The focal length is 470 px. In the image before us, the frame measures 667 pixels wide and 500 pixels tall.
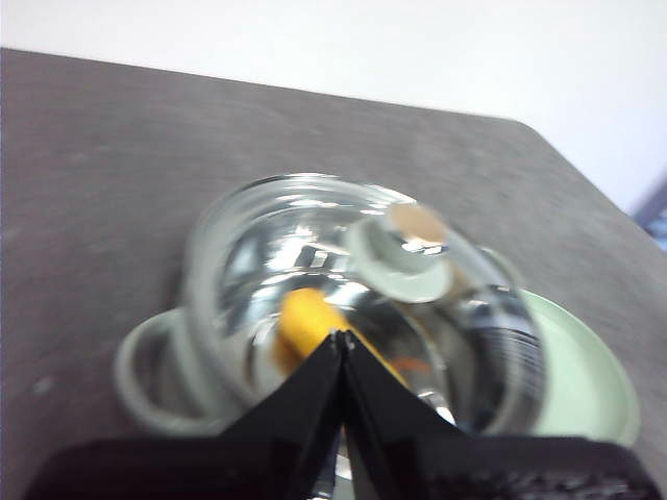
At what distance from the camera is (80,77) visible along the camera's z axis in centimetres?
61.6

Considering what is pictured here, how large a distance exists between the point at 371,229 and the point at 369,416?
0.654 ft

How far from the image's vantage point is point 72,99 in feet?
1.893

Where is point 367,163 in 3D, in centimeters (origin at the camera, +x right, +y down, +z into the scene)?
(3.9, -13.2, 71.2)

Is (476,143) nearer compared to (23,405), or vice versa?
(23,405)

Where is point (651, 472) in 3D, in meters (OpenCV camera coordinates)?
(0.309, 0.221, 0.469)

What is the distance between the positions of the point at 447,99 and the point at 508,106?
16.3cm

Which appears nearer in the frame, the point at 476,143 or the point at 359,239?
the point at 359,239

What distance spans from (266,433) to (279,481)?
0.059 feet

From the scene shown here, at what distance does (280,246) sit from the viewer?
1.207 ft

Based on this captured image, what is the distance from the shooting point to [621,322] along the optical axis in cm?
63.9

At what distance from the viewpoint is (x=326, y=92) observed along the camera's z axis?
84.6 cm

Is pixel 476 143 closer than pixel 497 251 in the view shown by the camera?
No

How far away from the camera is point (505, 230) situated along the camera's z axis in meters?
0.709

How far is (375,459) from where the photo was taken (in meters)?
0.079

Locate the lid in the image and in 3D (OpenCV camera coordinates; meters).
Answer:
(314, 251), at (-0.022, 0.001, 0.388)

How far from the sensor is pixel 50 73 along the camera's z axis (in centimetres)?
59.8

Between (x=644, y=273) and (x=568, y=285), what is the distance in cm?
19.7

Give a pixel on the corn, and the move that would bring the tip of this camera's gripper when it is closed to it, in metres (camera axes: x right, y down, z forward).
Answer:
[304, 324], offset (-0.022, 0.019, 0.157)
